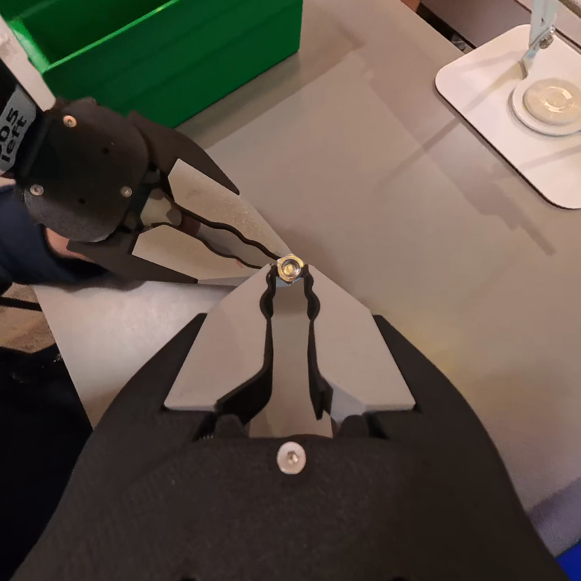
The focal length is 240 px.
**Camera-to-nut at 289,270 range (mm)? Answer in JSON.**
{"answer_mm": 149}

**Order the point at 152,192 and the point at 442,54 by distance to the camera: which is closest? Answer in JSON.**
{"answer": "point at 152,192"}

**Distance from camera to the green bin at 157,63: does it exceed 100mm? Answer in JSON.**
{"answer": true}

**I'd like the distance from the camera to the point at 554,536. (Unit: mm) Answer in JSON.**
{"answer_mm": 193}

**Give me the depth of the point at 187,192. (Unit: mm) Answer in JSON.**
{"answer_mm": 150}

